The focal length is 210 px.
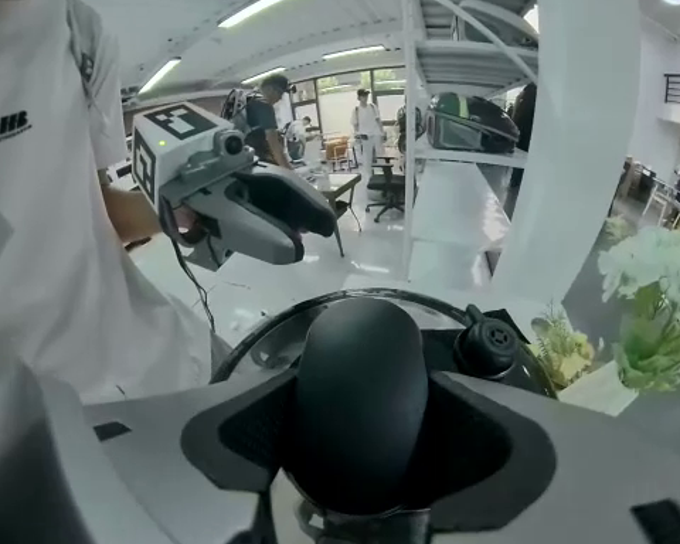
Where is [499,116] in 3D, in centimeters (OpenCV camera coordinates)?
(63.1, -63.8, 61.2)

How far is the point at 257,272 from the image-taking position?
6.724 ft

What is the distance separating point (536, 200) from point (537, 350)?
1.682ft

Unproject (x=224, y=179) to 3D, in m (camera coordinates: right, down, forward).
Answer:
(-0.102, -0.080, 0.170)

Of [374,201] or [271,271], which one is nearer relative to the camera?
[271,271]

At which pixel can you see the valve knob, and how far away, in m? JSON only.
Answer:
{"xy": [488, 343], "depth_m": 0.109}

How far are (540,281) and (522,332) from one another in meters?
0.422

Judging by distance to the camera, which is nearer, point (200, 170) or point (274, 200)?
point (200, 170)

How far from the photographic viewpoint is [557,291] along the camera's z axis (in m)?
0.579

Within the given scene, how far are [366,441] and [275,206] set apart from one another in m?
0.201

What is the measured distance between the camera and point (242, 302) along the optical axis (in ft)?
5.791

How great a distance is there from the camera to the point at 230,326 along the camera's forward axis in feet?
5.178

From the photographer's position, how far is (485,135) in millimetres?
650

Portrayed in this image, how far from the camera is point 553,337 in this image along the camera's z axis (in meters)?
0.263

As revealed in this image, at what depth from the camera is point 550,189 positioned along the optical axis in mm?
446

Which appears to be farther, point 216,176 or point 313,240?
point 313,240

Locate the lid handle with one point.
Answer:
[361, 403]

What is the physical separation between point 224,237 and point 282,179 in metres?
0.081

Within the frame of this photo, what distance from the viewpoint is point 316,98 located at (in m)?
4.956
